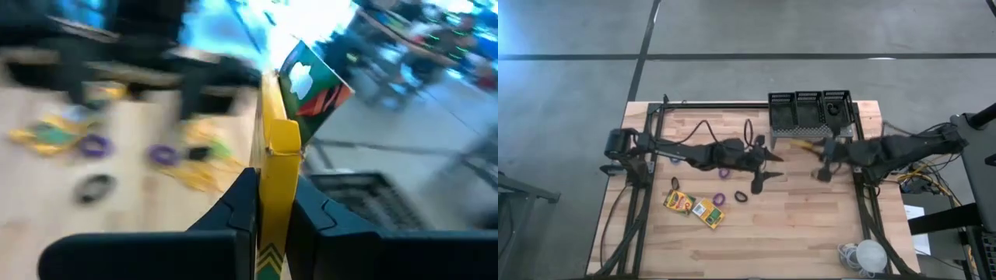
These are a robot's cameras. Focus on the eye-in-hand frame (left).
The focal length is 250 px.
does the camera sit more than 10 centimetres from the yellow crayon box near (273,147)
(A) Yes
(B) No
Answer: B
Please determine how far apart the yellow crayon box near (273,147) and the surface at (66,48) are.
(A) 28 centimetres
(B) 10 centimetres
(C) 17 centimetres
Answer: C
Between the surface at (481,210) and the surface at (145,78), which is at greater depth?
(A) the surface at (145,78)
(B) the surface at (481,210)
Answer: B
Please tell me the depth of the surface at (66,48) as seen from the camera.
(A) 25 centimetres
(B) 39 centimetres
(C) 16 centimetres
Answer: C
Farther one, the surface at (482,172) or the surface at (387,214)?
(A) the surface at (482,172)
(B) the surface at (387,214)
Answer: A
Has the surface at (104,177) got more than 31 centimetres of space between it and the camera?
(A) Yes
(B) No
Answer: A
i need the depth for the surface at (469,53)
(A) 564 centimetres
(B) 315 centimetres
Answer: B
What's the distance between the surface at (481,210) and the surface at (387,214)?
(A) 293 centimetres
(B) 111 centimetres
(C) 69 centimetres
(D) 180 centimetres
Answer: A
